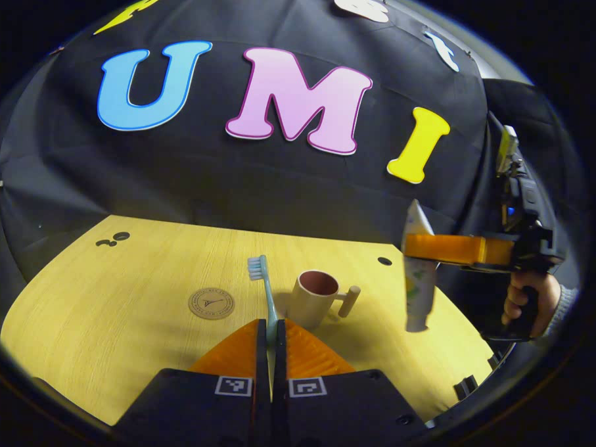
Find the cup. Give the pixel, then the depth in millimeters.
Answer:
[313,298], 316 millimeters

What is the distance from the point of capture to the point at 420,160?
61.8cm

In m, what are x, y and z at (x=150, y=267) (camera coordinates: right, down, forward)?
(-0.347, 0.118, 0.401)

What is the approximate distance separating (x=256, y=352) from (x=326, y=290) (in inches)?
11.78

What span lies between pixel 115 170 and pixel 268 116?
48.1 cm

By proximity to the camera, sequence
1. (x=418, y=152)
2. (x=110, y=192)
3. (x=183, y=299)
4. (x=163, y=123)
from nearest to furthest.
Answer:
(x=183, y=299), (x=163, y=123), (x=110, y=192), (x=418, y=152)

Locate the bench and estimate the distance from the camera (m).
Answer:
(117,317), 0.239 m

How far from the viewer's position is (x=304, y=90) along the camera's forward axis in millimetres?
443

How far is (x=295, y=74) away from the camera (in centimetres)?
41.0

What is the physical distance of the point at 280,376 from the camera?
71 mm

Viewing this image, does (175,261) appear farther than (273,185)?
No

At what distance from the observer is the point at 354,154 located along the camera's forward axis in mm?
577

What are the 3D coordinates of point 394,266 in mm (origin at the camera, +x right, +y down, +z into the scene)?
(328, 159, 644)

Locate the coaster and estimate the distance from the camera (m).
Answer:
[211,303], 0.366 m

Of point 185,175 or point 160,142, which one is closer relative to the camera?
point 160,142

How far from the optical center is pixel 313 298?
316 millimetres

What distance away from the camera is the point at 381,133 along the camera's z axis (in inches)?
21.75

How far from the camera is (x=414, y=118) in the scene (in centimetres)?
53.3

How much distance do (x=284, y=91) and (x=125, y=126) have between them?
0.43 m

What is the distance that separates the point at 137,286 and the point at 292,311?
13.10 inches
